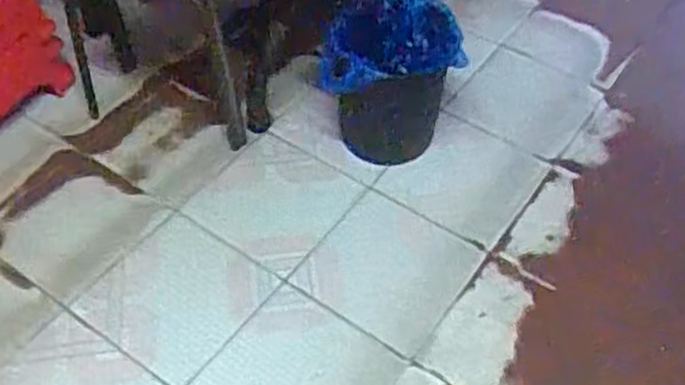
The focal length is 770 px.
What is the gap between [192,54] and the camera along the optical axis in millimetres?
1780

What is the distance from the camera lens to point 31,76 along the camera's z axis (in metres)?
1.761

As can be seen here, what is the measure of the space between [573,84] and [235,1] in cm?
82.0

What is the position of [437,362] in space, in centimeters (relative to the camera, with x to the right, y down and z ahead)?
(17.1, 30.6, 138.2)

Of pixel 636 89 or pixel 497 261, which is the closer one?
pixel 497 261

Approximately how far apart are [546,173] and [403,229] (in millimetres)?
346

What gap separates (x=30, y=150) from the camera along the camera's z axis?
1.739 metres

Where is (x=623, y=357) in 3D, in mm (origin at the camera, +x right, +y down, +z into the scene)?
(509, 299, 1388)

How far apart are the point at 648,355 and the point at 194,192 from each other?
0.957 metres

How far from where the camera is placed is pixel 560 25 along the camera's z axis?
6.487 feet

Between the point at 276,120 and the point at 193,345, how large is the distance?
55.4 cm

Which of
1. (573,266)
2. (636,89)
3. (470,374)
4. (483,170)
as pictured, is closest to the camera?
(470,374)

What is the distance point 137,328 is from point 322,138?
0.563 metres

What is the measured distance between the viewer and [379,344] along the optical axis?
4.619 feet

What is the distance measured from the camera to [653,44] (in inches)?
76.33

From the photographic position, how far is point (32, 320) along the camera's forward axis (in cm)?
144.4

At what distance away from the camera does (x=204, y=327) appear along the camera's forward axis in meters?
1.443

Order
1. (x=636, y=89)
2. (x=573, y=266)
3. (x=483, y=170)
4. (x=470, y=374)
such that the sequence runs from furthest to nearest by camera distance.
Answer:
(x=636, y=89) > (x=483, y=170) > (x=573, y=266) > (x=470, y=374)

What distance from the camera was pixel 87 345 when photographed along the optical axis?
1.420 metres

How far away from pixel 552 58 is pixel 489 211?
1.714 ft

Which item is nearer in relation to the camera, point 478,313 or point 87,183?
point 478,313

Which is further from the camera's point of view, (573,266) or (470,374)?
(573,266)

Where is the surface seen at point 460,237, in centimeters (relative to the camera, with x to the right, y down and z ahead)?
(24.0, 9.2, 155.6)
